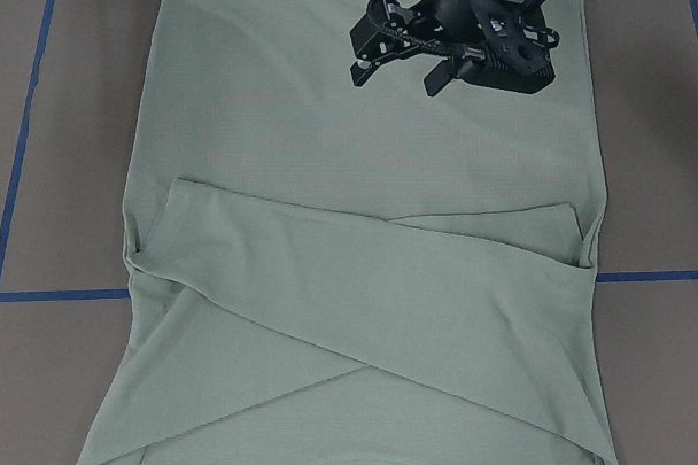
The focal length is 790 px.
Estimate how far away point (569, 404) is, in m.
0.771
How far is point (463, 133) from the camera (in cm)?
90.8
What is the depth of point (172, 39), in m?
0.939
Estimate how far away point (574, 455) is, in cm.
76.0
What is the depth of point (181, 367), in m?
0.784
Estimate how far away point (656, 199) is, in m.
0.889
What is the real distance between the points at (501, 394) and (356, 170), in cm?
28.7
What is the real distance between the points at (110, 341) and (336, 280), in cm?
23.2
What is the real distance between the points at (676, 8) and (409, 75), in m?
0.358
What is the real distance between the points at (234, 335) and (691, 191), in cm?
52.0
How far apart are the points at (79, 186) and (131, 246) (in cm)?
10.2
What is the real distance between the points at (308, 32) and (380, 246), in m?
0.292
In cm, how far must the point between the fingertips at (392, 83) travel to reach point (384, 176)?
13.9
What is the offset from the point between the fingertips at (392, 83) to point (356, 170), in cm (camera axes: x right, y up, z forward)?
-4.5, -8.5, 10.3
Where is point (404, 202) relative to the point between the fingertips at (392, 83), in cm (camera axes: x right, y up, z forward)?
0.9, -12.0, 9.4
